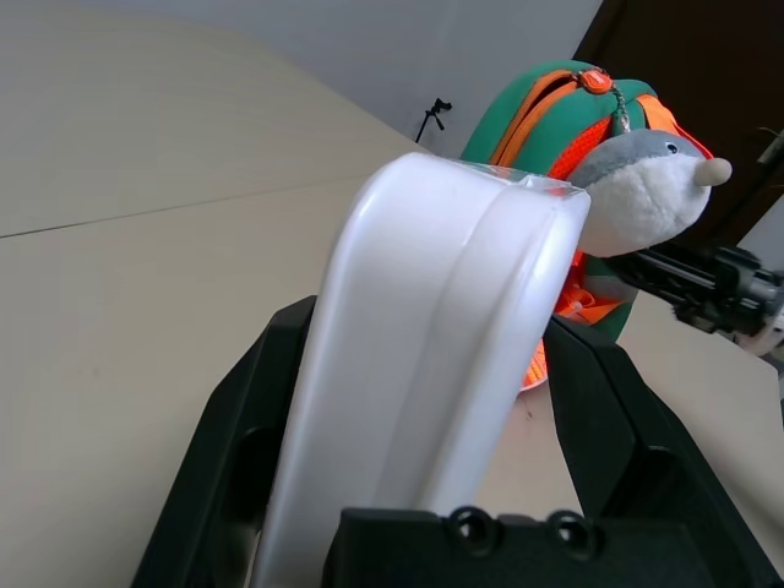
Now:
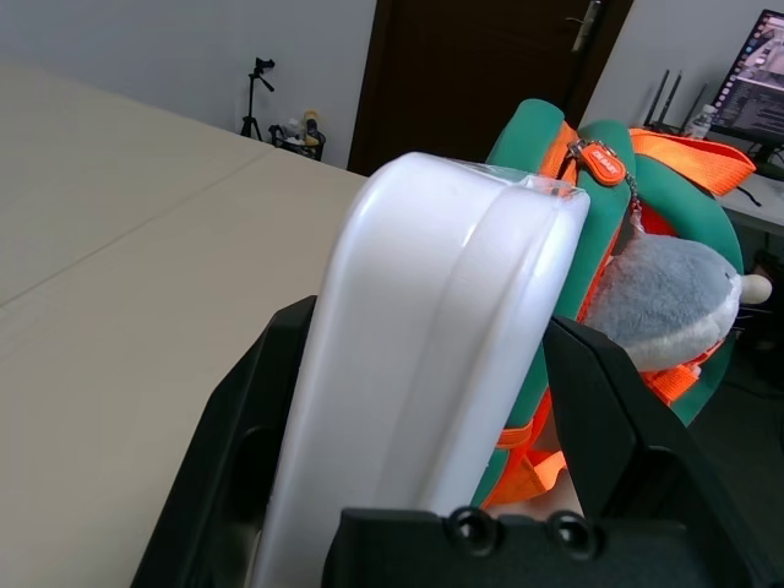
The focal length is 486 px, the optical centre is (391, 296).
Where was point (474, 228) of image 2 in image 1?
moved
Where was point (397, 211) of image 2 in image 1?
moved
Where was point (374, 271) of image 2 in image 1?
moved
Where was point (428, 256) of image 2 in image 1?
moved
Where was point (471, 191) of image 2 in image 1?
on the gripper
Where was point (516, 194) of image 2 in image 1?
on the gripper
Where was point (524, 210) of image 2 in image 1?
on the gripper
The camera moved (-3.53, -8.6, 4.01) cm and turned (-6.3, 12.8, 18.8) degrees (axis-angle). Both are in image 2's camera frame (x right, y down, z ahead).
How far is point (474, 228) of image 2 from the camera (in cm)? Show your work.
In image 1: it moved, so can't triangulate
Depth: about 8.2 cm
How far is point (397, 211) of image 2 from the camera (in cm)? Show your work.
In image 1: it moved, so can't triangulate
Depth: about 8.3 cm
